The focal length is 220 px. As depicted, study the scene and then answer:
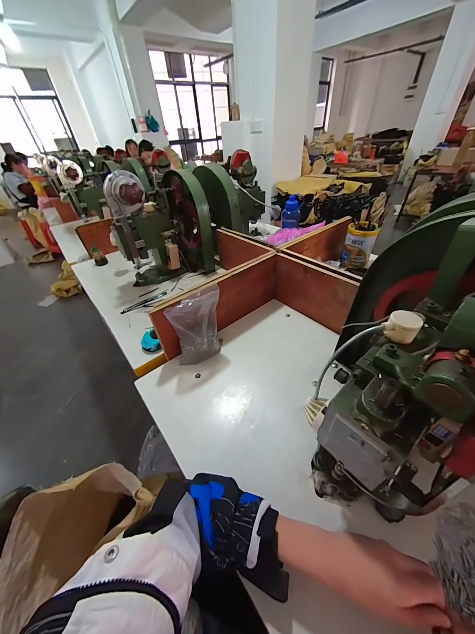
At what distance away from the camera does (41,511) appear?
526mm

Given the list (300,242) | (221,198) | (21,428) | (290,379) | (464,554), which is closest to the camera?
(464,554)

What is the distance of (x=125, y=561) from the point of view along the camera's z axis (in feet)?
0.725

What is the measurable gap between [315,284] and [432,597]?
0.629 m

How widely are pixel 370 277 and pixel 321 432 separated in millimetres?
345

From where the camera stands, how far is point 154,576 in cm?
22.6

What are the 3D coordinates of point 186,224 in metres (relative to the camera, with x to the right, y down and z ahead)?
(-0.254, -0.463, 1.109)

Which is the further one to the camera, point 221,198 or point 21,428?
point 21,428

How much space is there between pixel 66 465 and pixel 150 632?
143.1 cm

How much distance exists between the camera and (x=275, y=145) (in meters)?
2.340

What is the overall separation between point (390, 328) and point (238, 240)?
2.479 ft

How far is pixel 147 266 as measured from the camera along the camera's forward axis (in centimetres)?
117.6

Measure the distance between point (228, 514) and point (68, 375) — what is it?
1782 millimetres

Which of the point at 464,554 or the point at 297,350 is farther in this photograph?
the point at 297,350

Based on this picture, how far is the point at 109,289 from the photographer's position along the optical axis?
1.055 metres

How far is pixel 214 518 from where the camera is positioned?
0.340 m

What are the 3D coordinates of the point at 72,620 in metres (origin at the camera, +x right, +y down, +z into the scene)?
(-0.132, 0.243, 0.178)

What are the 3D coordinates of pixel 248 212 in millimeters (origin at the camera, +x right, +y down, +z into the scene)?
(61, -591, 1254)

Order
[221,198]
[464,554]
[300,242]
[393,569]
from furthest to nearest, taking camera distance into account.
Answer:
[221,198] → [300,242] → [464,554] → [393,569]

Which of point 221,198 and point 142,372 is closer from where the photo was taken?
point 142,372

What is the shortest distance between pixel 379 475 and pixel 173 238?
106.0 centimetres

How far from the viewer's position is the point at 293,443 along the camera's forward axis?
49.8 cm

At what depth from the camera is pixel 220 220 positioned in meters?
1.144
